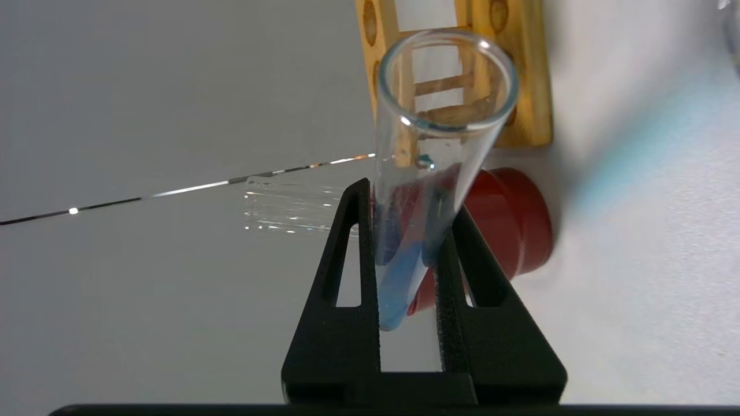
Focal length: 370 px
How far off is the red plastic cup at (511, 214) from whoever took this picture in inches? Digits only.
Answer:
8.4
